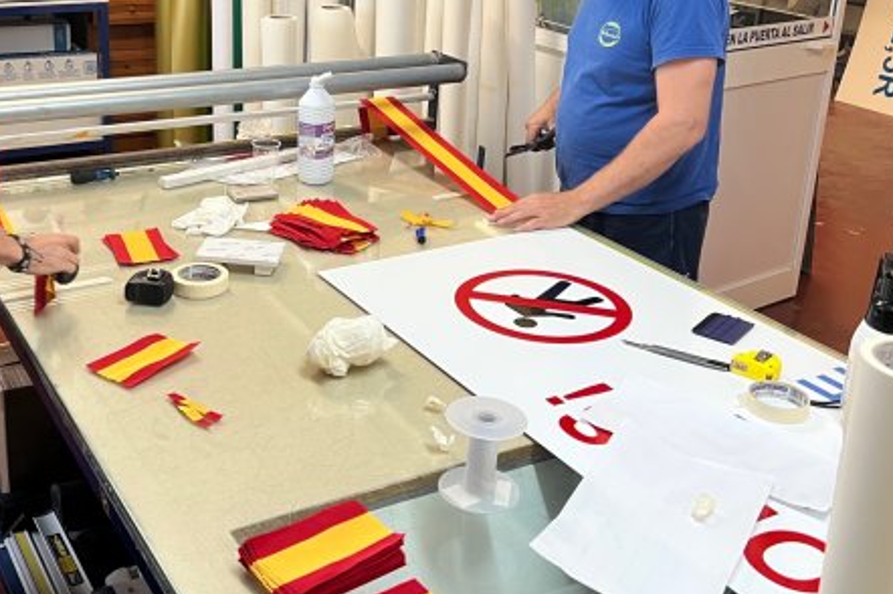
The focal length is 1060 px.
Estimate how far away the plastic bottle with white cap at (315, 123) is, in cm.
231.6
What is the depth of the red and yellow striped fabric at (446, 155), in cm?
239.1
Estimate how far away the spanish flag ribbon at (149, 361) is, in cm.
155.2
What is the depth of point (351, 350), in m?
1.527
